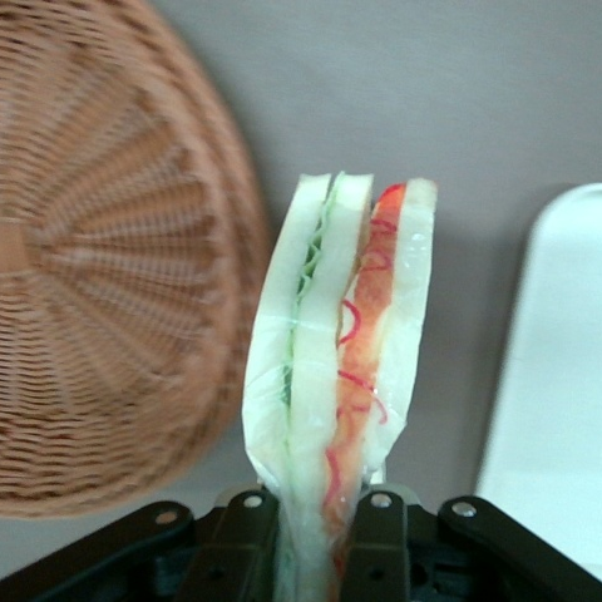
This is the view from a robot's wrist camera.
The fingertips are 0.13 m off the tabletop.
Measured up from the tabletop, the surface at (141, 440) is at 0.03 m.
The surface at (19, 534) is 0.00 m above the tabletop.
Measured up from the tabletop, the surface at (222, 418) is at 0.05 m.
